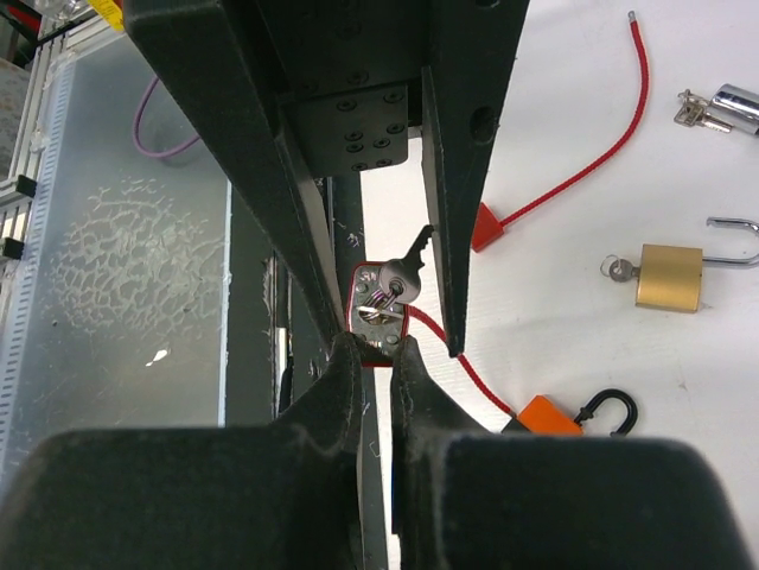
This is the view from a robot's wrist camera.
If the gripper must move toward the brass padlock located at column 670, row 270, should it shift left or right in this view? right
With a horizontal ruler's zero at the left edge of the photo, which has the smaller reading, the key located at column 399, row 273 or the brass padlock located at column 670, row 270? the key
